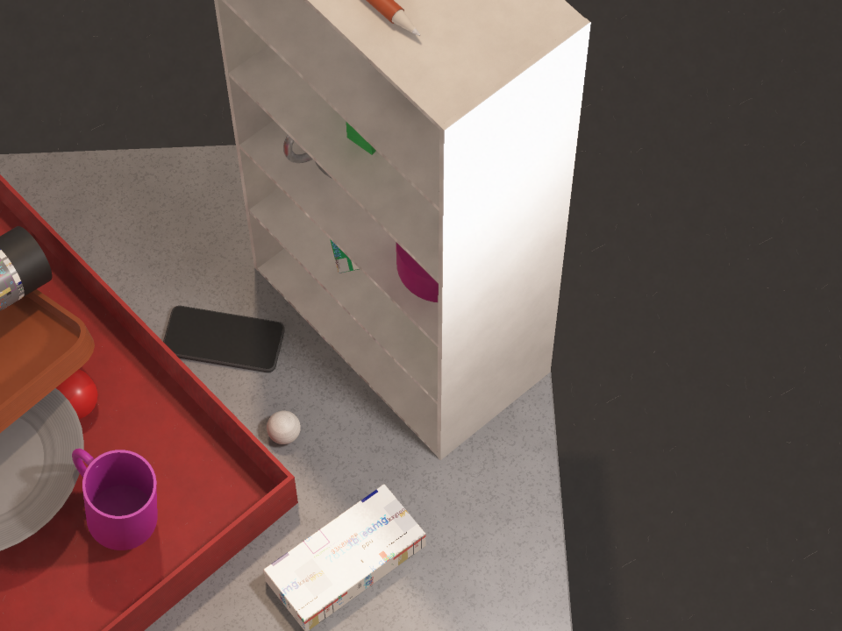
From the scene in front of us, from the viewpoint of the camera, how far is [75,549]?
2399 mm

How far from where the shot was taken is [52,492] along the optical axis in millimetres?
2364

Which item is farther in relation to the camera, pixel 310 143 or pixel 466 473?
pixel 466 473

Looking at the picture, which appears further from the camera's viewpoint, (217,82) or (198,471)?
(217,82)

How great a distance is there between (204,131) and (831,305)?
44.25 inches

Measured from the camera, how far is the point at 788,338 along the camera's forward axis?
3.466 metres

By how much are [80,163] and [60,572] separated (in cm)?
55.6

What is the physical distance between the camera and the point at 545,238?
2.184m

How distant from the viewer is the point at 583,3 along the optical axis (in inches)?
149.25

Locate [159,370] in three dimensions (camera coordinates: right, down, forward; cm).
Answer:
(-31.5, 6.6, 250.8)

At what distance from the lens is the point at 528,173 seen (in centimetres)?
203.0

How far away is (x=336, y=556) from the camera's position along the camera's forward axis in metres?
2.356

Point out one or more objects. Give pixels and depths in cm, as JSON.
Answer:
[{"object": "ball", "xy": [283, 427], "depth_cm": 243.3}, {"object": "box", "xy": [345, 557], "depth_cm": 235.5}]

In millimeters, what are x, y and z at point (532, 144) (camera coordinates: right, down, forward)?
(107, -163, 1986)

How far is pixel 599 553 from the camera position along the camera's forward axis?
129.41 inches

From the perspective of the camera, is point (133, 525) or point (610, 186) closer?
point (133, 525)

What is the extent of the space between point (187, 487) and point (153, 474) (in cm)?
14.5

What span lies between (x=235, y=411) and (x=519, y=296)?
1.390 feet
